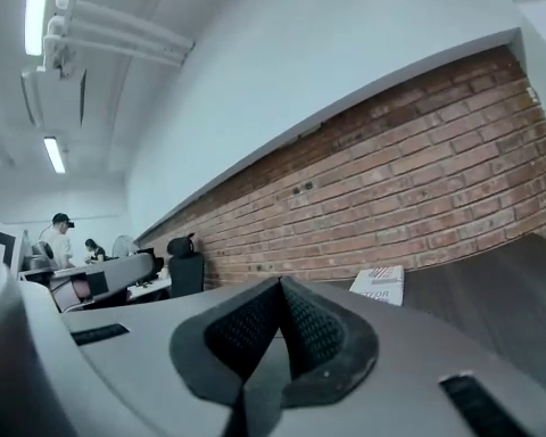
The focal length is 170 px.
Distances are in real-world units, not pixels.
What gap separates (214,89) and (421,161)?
116.5 cm

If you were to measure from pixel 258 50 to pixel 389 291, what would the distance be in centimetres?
115.9

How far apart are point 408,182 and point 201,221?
138.3cm

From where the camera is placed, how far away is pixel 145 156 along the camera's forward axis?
1.95m

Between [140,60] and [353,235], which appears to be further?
[140,60]

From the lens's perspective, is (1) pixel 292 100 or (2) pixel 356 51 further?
(1) pixel 292 100

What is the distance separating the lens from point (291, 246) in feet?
2.81

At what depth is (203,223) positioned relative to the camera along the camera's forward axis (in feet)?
4.50

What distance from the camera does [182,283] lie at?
1317 millimetres

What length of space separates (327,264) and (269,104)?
2.486ft

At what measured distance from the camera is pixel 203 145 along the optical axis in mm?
1001

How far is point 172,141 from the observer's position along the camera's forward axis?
1.32m

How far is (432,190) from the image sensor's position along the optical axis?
452 millimetres

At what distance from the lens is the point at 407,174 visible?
49.6cm

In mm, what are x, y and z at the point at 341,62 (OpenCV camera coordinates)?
(239, -538, 427)

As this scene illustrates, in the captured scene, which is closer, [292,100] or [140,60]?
[292,100]

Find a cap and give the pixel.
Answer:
[60,219]

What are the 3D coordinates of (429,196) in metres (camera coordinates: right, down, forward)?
(0.537, -0.059, 0.463)
